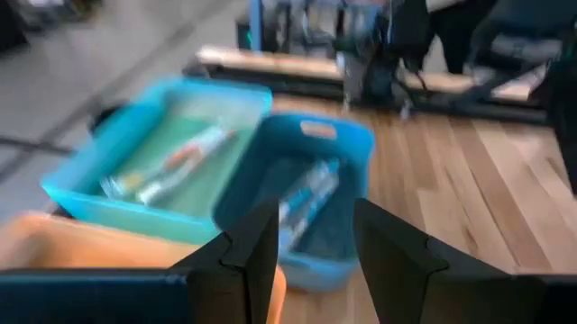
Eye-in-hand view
How far ahead of the fingertips is the dark blue bin near (344, 214), measured along the gripper's pointing direction in centimetres? Digits only. 21
Right or left: which way to slide the gripper toward the dark blue bin near (344, 214)? right
